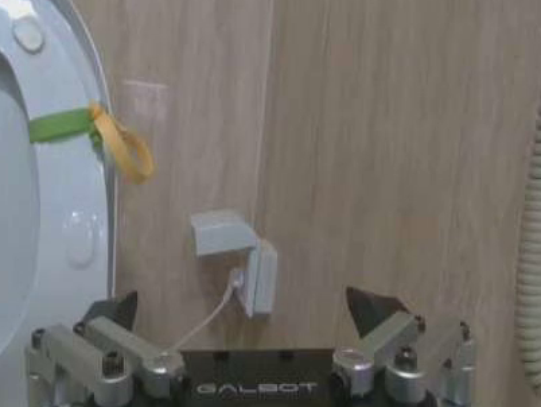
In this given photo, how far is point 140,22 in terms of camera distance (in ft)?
2.718

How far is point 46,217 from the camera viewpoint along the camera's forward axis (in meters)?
0.484

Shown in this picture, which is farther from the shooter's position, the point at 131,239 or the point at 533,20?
the point at 131,239

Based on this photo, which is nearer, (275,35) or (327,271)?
(327,271)

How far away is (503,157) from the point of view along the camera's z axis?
1.258 ft

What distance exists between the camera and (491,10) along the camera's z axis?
40.3 centimetres

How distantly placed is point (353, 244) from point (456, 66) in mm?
218

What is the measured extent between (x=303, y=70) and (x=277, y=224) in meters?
0.215

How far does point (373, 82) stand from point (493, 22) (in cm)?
17.8

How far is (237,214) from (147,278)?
0.210 meters

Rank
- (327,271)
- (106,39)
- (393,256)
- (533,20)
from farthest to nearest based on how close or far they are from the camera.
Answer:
(106,39) > (327,271) > (393,256) > (533,20)

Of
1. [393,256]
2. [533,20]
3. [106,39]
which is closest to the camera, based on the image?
[533,20]

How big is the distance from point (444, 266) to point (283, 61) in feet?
1.649

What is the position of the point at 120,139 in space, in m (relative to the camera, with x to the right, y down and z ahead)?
(-0.177, -0.057, 0.499)

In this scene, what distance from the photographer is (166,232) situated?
0.879 m

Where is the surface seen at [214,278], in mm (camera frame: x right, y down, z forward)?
(-119, 117, 921)

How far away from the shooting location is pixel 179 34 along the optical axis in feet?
2.809

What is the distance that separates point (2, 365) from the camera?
0.452 m

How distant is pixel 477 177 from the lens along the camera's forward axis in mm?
407

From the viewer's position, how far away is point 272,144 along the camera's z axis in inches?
34.33

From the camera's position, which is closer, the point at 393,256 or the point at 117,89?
the point at 393,256

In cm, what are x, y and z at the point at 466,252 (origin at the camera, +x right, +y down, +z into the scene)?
(17.6, 3.3, 41.4)

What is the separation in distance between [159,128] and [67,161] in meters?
0.364
